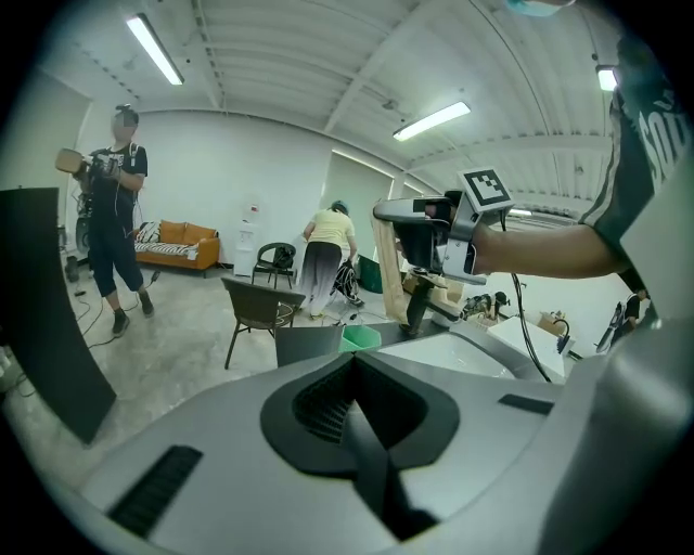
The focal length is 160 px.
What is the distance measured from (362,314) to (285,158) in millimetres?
2847

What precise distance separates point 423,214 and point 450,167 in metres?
3.81

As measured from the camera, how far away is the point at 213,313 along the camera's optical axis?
1352 mm

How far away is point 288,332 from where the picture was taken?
362 mm

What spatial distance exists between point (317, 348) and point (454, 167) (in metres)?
3.93

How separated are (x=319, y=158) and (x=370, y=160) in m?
1.09

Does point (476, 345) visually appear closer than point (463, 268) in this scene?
No

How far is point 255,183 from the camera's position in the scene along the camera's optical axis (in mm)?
2296

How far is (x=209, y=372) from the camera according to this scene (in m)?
0.80

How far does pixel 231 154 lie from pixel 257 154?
1.431 ft

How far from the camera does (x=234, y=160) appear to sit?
202.3cm

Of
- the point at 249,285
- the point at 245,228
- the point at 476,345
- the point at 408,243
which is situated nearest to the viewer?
the point at 408,243

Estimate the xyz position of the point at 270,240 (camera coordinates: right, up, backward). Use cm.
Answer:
(-138.2, 59.8, -270.0)

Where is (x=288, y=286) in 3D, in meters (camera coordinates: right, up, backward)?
(-0.941, -0.202, -2.481)

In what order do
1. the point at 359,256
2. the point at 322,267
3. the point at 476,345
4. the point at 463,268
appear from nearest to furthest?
the point at 463,268
the point at 476,345
the point at 322,267
the point at 359,256

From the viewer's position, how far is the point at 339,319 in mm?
1963

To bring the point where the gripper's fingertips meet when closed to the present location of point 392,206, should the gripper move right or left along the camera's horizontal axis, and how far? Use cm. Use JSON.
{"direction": "right", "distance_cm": 5.3}

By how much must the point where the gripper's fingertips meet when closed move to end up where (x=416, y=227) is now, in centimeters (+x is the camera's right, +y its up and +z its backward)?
(9.1, 12.2, -11.5)

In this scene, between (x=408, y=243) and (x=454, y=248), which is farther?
(x=408, y=243)

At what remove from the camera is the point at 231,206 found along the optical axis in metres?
2.25

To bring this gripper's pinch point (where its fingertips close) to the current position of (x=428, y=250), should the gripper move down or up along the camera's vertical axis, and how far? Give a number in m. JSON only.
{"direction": "up", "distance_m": 0.088}

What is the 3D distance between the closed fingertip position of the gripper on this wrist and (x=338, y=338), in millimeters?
301

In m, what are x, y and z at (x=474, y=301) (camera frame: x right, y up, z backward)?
(2.121, -0.475, -2.355)

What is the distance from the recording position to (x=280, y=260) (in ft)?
7.14

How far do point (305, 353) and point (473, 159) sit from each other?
362.8 centimetres

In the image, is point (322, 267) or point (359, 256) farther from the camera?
point (359, 256)

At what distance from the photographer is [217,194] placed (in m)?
2.08
